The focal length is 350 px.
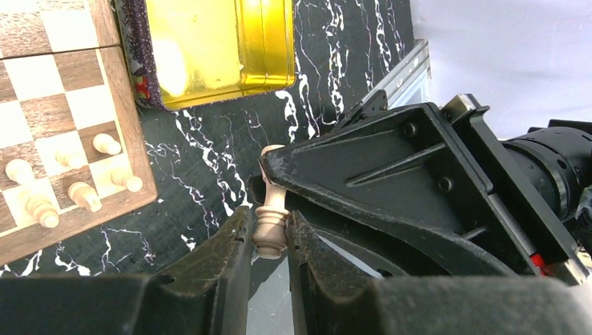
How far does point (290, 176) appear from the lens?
0.463 ft

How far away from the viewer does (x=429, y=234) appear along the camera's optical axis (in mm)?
140

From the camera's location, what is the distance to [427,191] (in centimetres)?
15.8

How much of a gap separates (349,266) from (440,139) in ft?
0.319

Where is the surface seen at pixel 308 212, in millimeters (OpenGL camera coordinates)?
(6, -20, -157)

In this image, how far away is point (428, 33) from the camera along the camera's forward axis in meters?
0.723

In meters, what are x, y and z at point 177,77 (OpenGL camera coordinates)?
(-0.120, 0.091, -0.343)

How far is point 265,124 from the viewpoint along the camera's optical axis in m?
0.455

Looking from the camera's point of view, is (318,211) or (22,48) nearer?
(318,211)

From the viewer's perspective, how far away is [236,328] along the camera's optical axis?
72 mm

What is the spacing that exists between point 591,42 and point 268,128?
539 millimetres

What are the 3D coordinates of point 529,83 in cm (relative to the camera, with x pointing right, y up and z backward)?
(43.5, 15.6, -67.0)

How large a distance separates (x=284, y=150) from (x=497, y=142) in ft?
0.318

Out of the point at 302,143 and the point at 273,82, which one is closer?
the point at 302,143

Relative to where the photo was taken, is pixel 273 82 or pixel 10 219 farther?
pixel 273 82

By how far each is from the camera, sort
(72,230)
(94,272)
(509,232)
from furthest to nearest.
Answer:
1. (94,272)
2. (72,230)
3. (509,232)

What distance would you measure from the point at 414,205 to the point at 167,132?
10.85 inches

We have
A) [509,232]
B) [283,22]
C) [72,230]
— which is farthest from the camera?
[283,22]

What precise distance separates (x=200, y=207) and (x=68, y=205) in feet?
0.499

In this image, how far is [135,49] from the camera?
28.5cm

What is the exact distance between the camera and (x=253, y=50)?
40.7 cm

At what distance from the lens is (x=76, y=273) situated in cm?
30.9

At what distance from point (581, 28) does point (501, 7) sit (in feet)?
0.392
